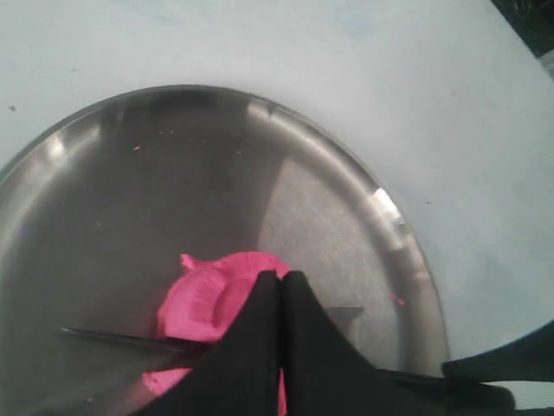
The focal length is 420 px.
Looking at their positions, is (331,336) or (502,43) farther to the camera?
(502,43)

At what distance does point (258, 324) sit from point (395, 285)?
8.19 inches

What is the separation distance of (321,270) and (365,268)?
1.40 inches

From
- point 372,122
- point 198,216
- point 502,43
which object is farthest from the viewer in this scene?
point 502,43

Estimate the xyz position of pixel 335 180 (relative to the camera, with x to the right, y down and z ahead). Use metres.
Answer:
(0.040, -0.005, 0.284)

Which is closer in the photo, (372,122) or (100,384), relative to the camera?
(100,384)

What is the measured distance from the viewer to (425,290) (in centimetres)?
27.4

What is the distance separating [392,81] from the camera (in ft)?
1.268

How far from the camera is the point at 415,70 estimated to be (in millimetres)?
414

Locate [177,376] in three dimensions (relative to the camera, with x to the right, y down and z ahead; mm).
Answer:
(-40, 76, 173)

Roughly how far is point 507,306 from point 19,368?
0.320 m

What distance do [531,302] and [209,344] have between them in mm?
290

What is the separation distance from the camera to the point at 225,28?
30.5 centimetres

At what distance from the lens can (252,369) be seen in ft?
0.234

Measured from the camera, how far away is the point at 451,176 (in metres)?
0.367

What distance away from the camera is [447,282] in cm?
30.7

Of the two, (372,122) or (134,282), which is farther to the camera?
(372,122)

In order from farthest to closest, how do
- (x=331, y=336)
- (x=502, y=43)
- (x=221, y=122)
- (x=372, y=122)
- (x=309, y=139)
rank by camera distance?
(x=502, y=43)
(x=372, y=122)
(x=309, y=139)
(x=221, y=122)
(x=331, y=336)

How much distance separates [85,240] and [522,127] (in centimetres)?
46.6

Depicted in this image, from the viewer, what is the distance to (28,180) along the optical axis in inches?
7.37

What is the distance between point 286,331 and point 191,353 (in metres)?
0.120

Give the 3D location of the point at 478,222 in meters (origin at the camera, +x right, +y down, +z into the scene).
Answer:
(0.168, 0.028, 0.358)

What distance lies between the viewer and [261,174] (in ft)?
0.860
